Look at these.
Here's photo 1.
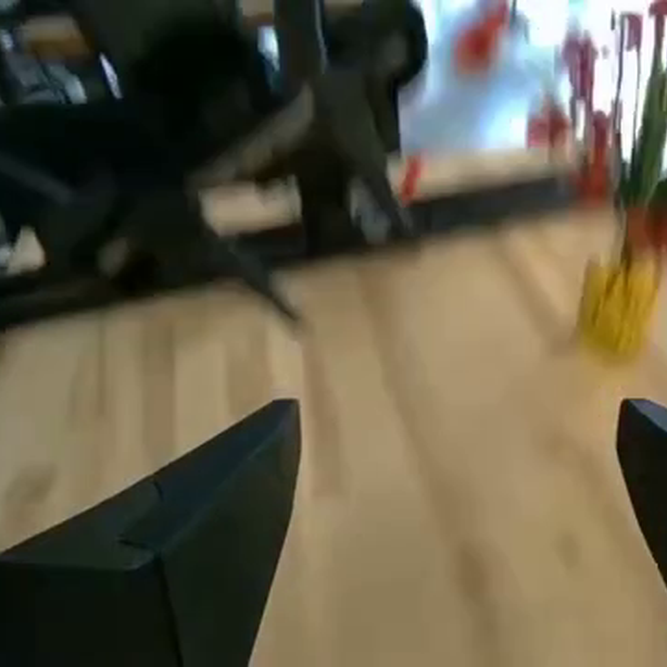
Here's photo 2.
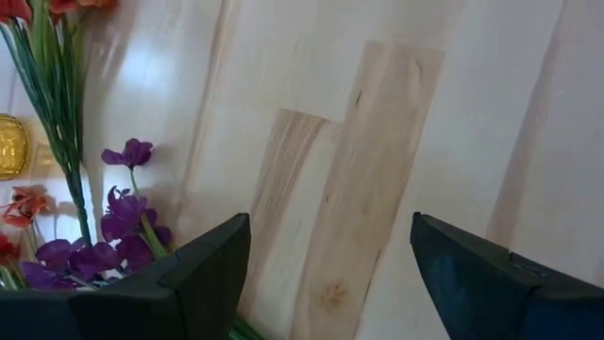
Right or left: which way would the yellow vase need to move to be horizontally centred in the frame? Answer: right
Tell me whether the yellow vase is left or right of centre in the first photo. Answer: right
